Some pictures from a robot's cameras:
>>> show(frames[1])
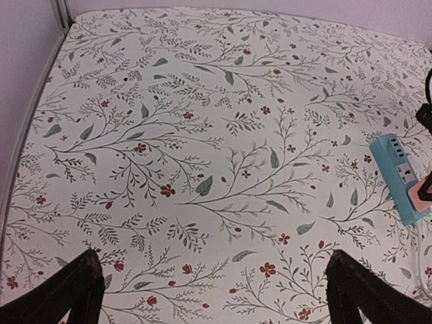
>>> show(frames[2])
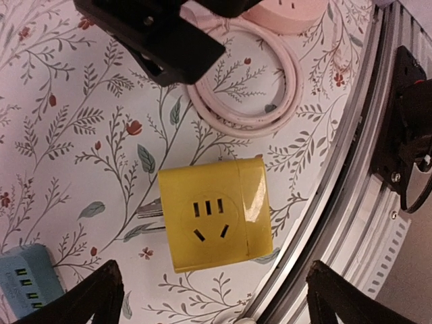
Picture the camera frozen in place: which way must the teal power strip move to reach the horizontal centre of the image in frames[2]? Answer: right
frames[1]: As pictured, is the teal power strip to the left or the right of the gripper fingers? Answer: right
